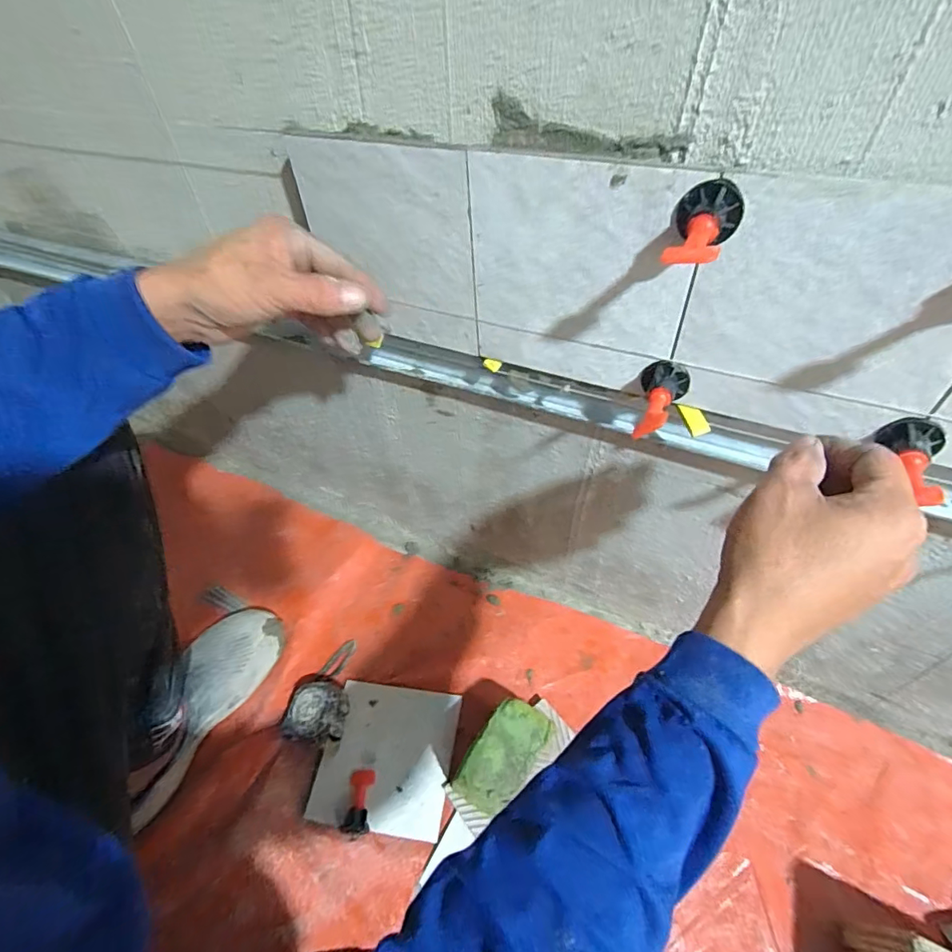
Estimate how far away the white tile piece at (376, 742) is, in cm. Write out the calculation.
Edges: (396, 686), (371, 832)
Real size ≈ 17.0 cm
Apparent size = √((396 − 371)² + (832 − 686)²) = 148 px
Focal length ≈ 500 px
Distance from the camera = focal length × real size ÷ apparent size = 500 × 17.0 ÷ 148 = 57.4 cm
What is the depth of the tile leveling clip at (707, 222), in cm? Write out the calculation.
Edges: (703, 181), (703, 264)
Real size ≈ 4.2 cm
Apparent size = 264 − 181 = 83 px
Distance from the camera = focal length × real size ÷ apparent size = 500 × 4.2 ÷ 83 = 25.3 cm
